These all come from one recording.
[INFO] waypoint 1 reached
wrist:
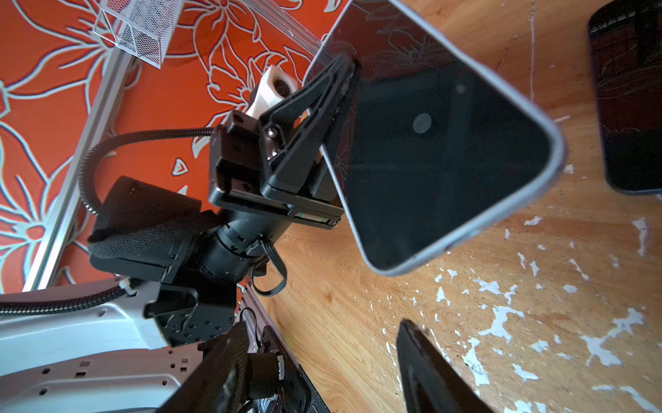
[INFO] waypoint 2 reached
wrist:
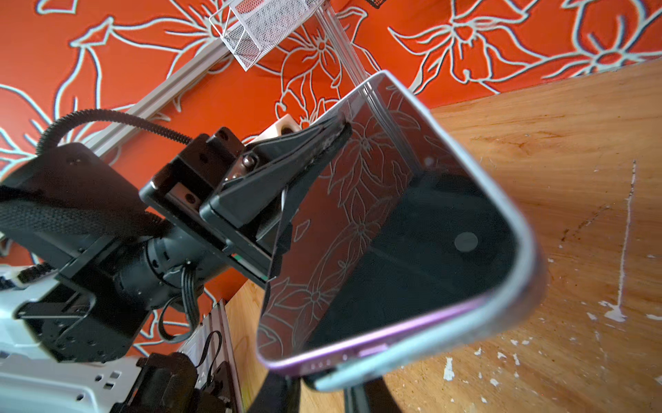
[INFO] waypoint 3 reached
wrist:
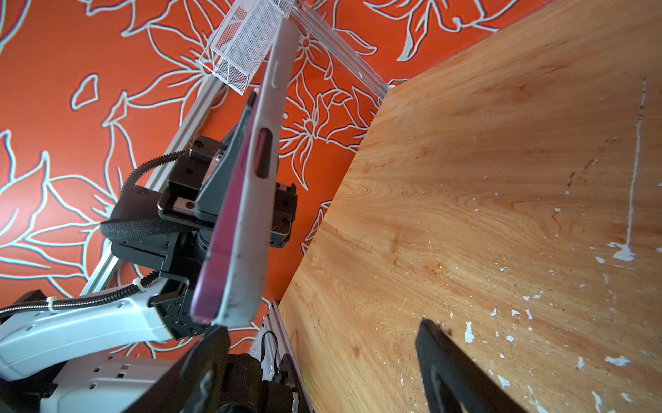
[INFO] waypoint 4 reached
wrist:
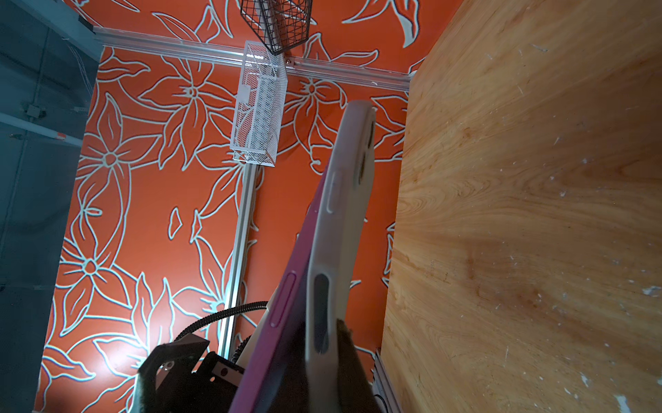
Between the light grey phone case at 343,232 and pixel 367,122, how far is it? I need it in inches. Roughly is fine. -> ~2 inches
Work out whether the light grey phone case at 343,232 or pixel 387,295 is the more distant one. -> pixel 387,295
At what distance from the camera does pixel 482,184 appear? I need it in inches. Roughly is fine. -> ~12 inches
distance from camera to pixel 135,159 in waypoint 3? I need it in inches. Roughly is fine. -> ~22 inches
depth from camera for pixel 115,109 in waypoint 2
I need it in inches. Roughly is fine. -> ~19 inches
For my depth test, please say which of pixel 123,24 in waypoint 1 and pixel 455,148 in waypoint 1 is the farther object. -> pixel 123,24 in waypoint 1
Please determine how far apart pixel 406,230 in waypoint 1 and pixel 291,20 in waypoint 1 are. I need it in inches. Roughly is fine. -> ~32 inches
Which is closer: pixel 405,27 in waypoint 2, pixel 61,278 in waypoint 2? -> pixel 61,278 in waypoint 2
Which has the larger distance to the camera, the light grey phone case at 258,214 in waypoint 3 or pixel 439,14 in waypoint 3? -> pixel 439,14 in waypoint 3
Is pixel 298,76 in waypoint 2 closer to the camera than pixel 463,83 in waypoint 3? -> no
